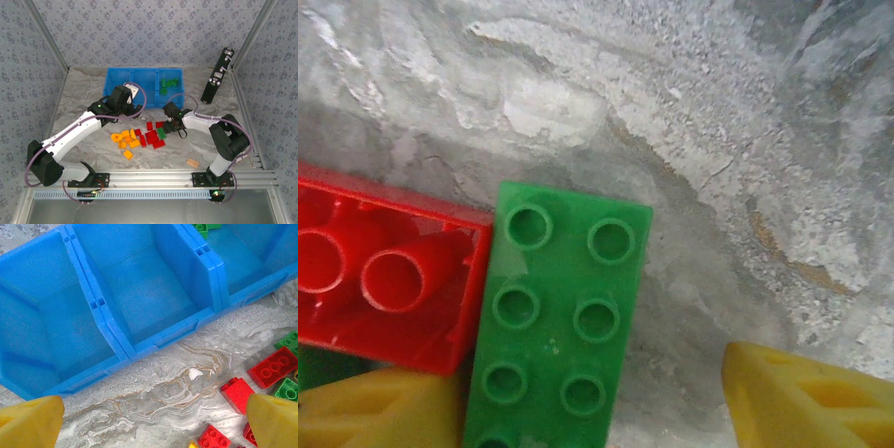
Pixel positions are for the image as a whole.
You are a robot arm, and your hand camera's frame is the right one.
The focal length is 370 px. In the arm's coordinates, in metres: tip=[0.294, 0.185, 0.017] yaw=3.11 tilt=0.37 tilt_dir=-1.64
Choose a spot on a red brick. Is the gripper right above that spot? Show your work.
Red brick: pixel (382, 280)
Spot straight below the gripper: (601, 362)
Error right in the image ≈ -0.045 m
Error up in the image ≈ 0.026 m
Image right, in the arm's axes = (cos(yaw), sin(yaw)) = (cos(3.11), sin(3.11)) = (-1.000, 0.032)
Image up, in the arm's axes = (-sin(yaw), cos(yaw)) = (-0.032, -1.000)
Move = error right × image right + error up × image up = -0.045 × (-1.000, 0.032) + 0.026 × (-0.032, -1.000) = (0.044, -0.027) m
Target = tip + move = (0.294, 0.185) + (0.044, -0.027) = (0.338, 0.158) m
Distance to move = √(0.044² + (-0.027)²) = 0.052 m
Lined up (within 0.02 m)? 0.052 ≥ 0.02, so no
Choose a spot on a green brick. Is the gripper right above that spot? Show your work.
Green brick: pixel (558, 318)
Spot straight below the gripper: (601, 362)
Error right in the image ≈ -0.010 m
Error up in the image ≈ 0.018 m
Image right, in the arm's axes = (cos(yaw), sin(yaw)) = (cos(3.11), sin(3.11)) = (-1.000, 0.032)
Image up, in the arm's axes = (-sin(yaw), cos(yaw)) = (-0.032, -1.000)
Move = error right × image right + error up × image up = -0.010 × (-1.000, 0.032) + 0.018 × (-0.032, -1.000) = (0.009, -0.018) m
Target = tip + move = (0.294, 0.185) + (0.009, -0.018) = (0.303, 0.167) m
Distance to move = √(0.009² + (-0.018)²) = 0.02012 m
Lined up (within 0.02 m)? 0.02012 ≥ 0.02, so no
